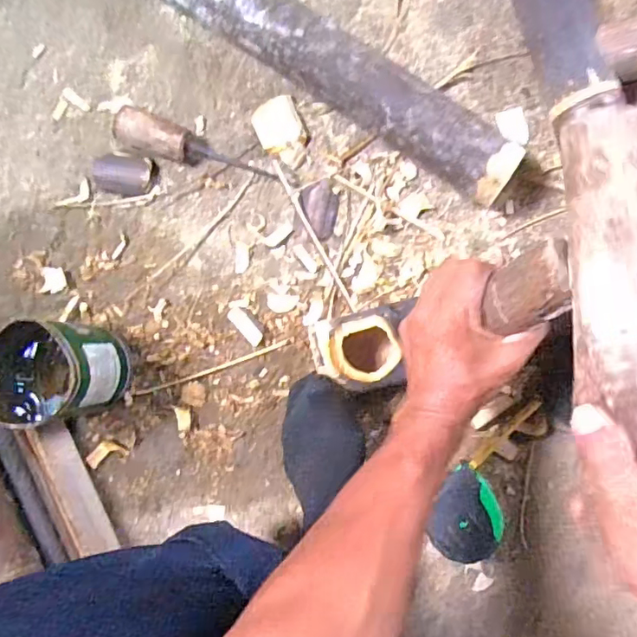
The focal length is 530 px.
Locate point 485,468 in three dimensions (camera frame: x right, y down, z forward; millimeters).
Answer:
(176, 158, 556)

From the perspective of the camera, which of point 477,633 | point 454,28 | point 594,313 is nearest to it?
point 594,313

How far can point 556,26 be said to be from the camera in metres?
0.514

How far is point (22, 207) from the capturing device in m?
0.630

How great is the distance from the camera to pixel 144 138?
573 millimetres

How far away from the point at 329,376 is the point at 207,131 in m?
0.321

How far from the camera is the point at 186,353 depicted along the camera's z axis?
0.600 metres

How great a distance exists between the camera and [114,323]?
608 millimetres

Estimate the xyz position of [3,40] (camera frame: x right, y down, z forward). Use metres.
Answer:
(-0.377, -0.333, 0.637)

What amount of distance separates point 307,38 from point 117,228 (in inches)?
11.72

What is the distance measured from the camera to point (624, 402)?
0.299 meters

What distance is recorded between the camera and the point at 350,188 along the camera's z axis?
591 millimetres

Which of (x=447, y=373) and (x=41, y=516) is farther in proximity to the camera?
(x=41, y=516)

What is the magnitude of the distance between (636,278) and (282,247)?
373 mm

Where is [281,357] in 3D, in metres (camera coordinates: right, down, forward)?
(-0.041, 0.044, 0.594)

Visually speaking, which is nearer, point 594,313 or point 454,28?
point 594,313

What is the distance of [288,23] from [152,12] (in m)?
0.199

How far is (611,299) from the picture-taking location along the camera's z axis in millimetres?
306

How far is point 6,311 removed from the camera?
2.051ft

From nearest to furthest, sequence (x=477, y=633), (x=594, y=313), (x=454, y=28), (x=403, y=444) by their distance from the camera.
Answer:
(x=594, y=313) → (x=403, y=444) → (x=477, y=633) → (x=454, y=28)

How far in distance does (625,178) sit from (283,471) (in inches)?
16.95

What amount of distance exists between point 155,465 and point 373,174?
16.05 inches

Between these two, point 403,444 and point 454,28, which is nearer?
point 403,444
